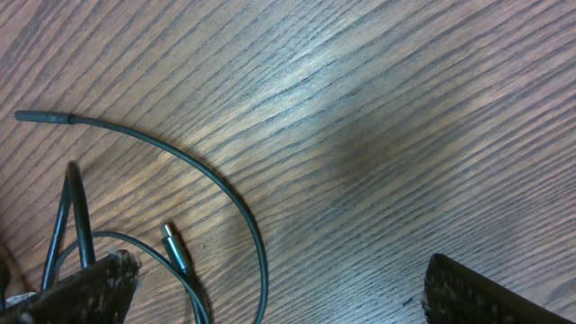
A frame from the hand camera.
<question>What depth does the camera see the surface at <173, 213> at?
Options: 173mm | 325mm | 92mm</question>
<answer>173mm</answer>
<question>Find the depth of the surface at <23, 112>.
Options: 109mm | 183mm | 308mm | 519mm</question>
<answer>183mm</answer>
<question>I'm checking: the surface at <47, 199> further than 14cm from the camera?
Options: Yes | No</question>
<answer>Yes</answer>
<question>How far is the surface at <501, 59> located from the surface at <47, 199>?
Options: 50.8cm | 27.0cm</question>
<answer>27.0cm</answer>
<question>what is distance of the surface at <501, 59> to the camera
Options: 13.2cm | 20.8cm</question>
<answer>13.2cm</answer>
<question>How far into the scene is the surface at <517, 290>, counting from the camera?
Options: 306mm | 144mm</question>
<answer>144mm</answer>
